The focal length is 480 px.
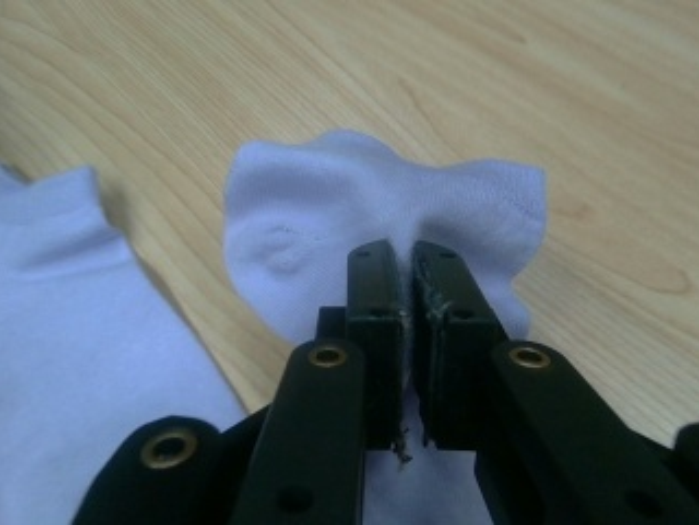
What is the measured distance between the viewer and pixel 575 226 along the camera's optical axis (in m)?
0.17

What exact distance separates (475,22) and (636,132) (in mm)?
91

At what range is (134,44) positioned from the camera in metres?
0.23

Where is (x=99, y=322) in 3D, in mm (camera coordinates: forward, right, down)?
(165, -87, 21)

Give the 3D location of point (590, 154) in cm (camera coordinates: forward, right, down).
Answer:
(18.9, 9.7, -4.3)

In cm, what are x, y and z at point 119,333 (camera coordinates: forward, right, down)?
(16.3, -7.9, 2.4)

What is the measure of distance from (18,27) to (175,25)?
8.4 centimetres

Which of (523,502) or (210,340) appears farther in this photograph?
(210,340)

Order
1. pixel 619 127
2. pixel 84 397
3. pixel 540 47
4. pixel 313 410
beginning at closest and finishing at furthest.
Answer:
pixel 313 410, pixel 84 397, pixel 619 127, pixel 540 47

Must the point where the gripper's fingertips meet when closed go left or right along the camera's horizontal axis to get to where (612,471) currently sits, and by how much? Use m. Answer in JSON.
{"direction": "right", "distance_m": 0.018}

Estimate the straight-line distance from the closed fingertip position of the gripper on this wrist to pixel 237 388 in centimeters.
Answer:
7.3

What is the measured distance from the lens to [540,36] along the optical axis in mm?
220

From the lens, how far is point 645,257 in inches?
6.61

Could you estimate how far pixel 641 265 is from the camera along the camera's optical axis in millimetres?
167

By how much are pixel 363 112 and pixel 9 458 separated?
0.585 ft

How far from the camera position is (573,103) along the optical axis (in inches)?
7.92

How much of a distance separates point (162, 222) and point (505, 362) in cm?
15.5

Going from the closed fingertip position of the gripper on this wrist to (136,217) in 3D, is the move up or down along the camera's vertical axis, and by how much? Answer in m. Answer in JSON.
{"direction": "up", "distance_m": 0.024}

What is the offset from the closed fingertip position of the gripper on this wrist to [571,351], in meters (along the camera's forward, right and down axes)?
(0.043, 0.063, 0.023)

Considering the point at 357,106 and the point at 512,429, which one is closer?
the point at 512,429

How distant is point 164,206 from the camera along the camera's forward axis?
0.623 feet

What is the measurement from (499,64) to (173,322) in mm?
177

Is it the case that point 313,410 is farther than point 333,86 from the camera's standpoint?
No

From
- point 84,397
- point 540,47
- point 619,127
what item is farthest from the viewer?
point 540,47

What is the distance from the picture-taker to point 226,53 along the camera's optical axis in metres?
0.23

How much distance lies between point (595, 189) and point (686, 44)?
9.7 cm

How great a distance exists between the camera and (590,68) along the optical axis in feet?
0.69
